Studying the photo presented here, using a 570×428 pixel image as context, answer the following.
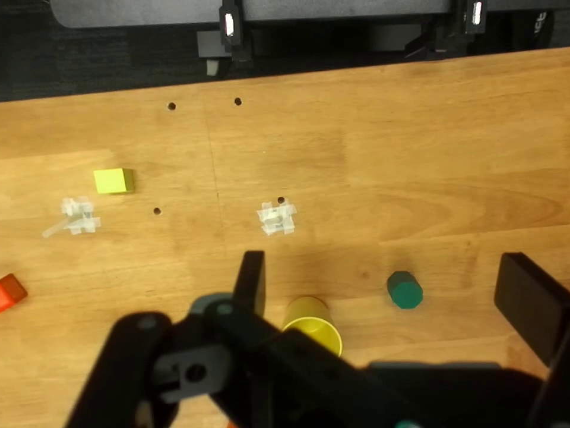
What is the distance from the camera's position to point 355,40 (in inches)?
43.92

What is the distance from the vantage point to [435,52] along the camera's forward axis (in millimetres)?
517

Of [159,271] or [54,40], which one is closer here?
[159,271]

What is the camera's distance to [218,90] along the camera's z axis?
52.6 centimetres

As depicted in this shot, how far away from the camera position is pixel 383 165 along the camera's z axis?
1.781 feet

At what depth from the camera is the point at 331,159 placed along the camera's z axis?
542mm

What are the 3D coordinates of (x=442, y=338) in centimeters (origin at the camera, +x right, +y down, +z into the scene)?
(21.8, 17.3, 59.8)

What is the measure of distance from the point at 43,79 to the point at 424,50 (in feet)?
3.63

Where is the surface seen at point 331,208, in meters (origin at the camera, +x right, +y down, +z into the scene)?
(0.059, -0.006, 0.557)

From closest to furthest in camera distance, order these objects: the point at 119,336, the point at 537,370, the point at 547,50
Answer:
the point at 119,336, the point at 547,50, the point at 537,370

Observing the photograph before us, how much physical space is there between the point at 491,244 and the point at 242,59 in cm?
39.2

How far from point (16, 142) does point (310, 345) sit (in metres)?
0.57

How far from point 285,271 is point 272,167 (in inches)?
5.49

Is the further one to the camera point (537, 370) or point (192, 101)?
point (537, 370)

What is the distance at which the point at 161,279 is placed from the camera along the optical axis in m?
0.58

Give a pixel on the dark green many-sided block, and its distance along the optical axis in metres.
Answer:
(405, 292), 0.542 metres

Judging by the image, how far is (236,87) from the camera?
1.723ft

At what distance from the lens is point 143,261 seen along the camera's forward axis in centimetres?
58.0
